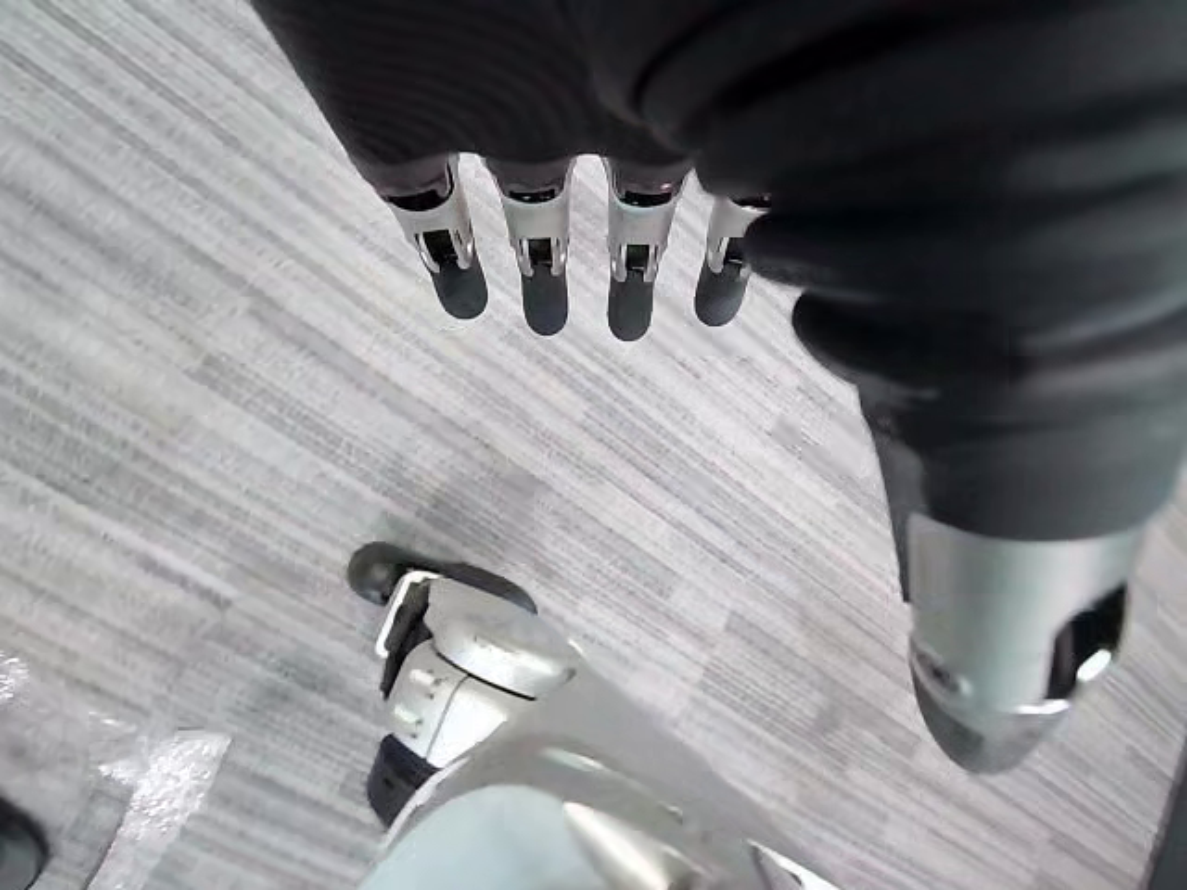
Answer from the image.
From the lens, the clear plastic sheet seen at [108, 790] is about 0.494 m away.
